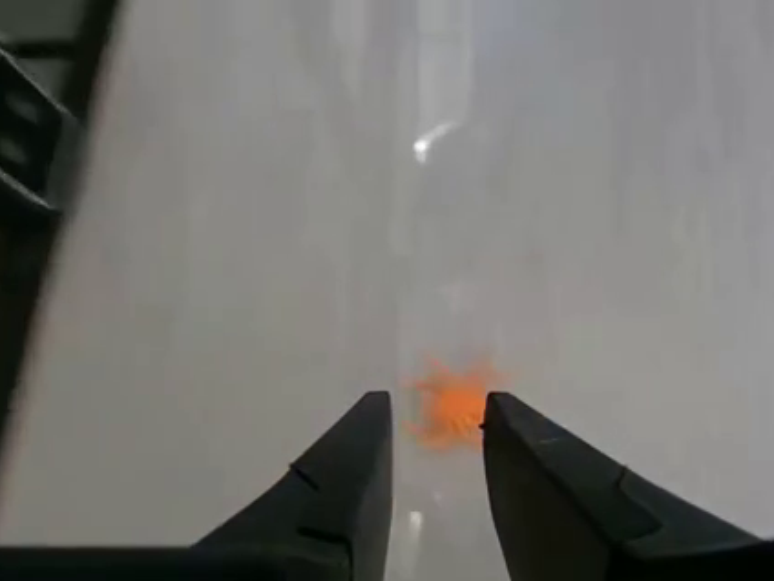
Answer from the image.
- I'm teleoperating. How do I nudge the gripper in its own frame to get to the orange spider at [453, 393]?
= Right by 8 mm, down by 28 mm, forward by 68 mm
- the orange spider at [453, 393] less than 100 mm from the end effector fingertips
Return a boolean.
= True
